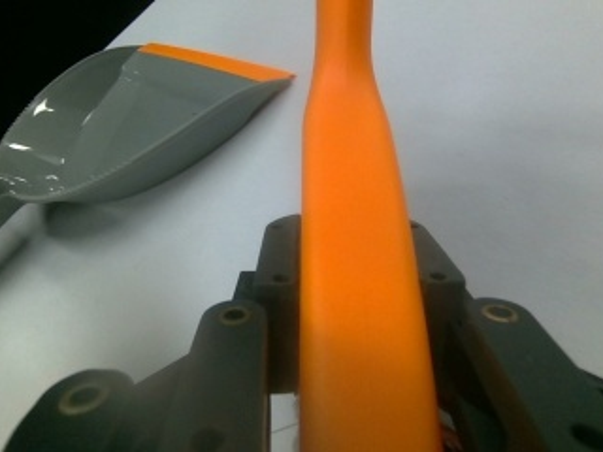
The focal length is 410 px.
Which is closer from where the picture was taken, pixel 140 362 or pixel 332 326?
pixel 332 326

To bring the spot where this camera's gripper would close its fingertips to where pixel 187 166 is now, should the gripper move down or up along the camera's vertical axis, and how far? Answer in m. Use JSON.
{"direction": "up", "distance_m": 0.040}

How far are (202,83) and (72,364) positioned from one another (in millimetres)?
173

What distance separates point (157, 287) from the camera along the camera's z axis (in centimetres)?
18.3

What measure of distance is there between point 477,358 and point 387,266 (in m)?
0.022

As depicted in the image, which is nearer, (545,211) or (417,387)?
(417,387)

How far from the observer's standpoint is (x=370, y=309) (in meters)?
0.071

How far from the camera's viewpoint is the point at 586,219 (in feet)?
0.402

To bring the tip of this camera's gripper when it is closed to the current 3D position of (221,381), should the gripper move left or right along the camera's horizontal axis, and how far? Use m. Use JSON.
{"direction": "left", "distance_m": 0.021}

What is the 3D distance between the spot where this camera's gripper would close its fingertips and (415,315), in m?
0.043

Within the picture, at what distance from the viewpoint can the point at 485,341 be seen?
0.063 meters

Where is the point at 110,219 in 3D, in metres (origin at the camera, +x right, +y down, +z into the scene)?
(-0.106, -0.004, 0.228)

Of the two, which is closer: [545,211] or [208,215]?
[545,211]

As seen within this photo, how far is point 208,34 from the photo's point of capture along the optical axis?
0.306m

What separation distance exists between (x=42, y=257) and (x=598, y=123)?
0.274 m

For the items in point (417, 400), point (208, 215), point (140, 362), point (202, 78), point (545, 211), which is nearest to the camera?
point (417, 400)

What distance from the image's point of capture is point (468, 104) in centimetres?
16.6

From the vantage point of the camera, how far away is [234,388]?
0.054 meters

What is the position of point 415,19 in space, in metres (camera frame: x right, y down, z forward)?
(0.059, -0.107, 0.211)

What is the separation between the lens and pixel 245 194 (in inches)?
7.57

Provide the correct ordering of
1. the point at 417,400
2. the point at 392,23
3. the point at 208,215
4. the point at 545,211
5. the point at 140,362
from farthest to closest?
the point at 392,23 → the point at 208,215 → the point at 140,362 → the point at 545,211 → the point at 417,400

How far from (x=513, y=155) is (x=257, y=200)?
0.105 m

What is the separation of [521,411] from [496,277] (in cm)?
8.2

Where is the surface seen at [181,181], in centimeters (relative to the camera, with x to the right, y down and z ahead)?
(-6.4, -2.4, 21.8)

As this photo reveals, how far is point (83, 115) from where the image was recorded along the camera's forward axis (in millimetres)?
301

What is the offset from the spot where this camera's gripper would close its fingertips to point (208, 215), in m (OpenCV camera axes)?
(-0.054, -0.013, 0.083)

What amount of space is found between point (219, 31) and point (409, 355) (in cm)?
29.7
